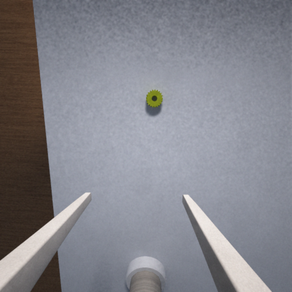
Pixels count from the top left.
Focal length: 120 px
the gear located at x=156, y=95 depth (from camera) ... 20.9cm
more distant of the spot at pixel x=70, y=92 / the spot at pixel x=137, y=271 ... the spot at pixel x=137, y=271
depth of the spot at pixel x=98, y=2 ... 19.6cm
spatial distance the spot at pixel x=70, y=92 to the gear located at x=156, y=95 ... 15.2cm
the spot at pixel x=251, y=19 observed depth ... 19.4cm
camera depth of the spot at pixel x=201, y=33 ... 20.0cm
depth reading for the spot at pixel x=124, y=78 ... 21.5cm
